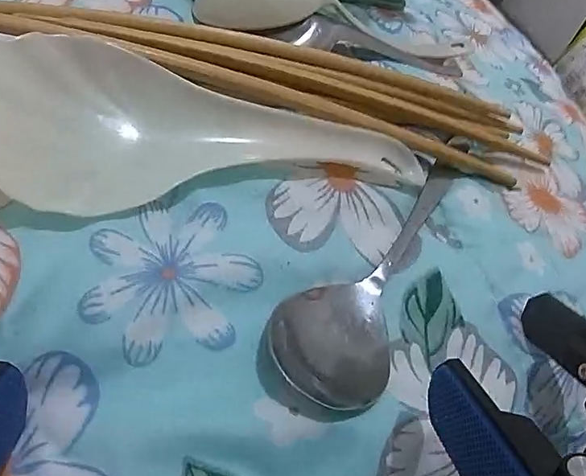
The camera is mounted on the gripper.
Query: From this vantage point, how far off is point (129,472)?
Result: Close to 3.7 inches.
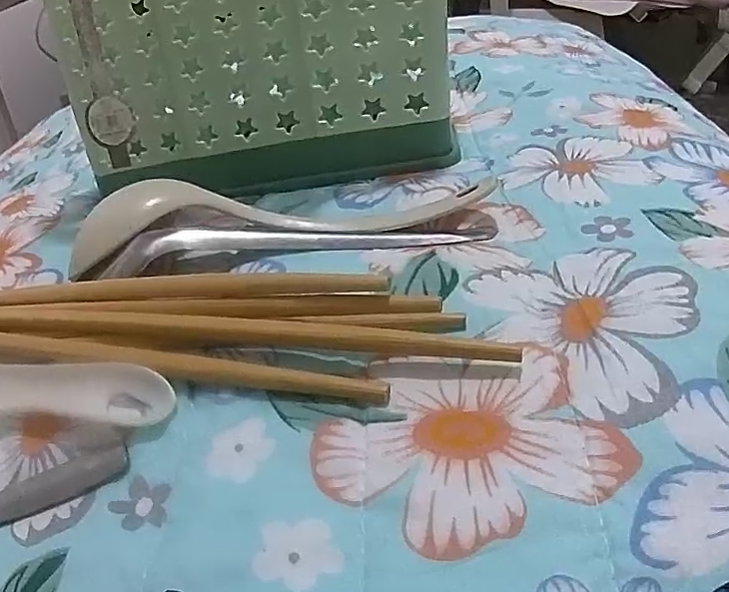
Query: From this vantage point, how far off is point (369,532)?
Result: Close to 4.7 inches.
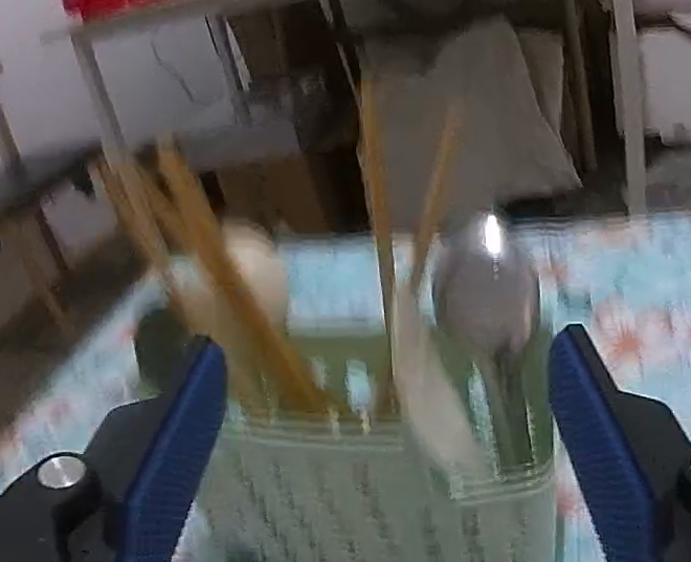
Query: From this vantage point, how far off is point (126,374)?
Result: Close to 20.2 inches.
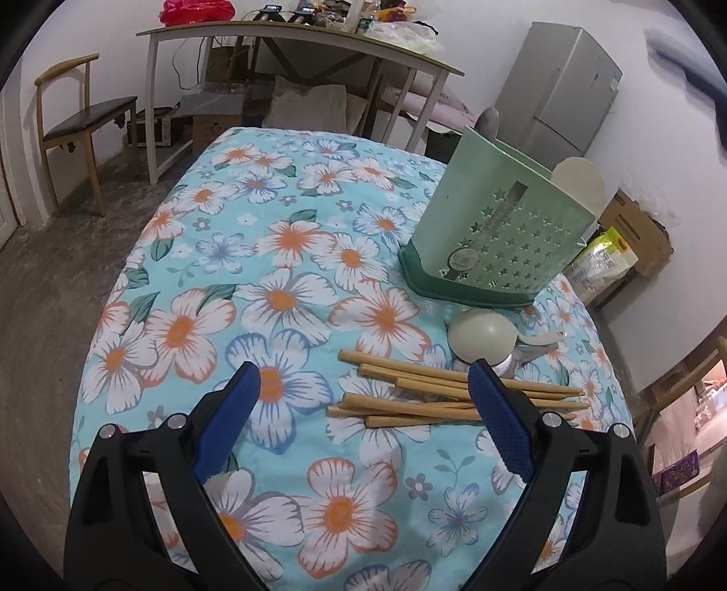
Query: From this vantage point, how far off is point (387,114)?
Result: Close to 59.6 inches.
